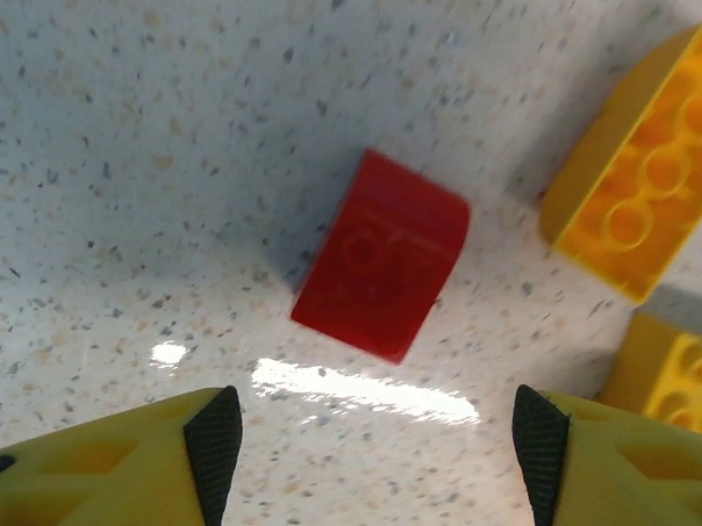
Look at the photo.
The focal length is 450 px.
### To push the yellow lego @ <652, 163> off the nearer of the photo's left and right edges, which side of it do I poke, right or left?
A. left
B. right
A.

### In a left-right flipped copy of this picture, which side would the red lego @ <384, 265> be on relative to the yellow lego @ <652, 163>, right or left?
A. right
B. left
A.

